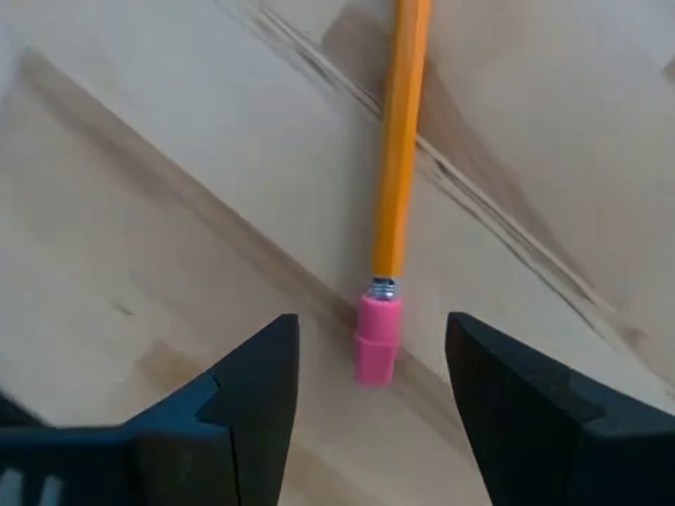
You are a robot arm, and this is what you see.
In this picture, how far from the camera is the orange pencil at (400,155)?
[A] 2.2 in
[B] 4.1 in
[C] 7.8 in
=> [B] 4.1 in
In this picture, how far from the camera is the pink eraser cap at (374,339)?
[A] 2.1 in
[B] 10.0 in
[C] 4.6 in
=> [C] 4.6 in
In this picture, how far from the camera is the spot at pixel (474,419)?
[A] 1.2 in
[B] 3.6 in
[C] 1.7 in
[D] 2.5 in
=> [B] 3.6 in
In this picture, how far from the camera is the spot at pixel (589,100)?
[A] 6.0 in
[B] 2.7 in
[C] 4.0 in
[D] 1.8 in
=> [C] 4.0 in
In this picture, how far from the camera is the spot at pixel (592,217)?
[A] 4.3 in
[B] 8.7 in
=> [A] 4.3 in
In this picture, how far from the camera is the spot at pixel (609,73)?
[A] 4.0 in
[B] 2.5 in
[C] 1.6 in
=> [A] 4.0 in
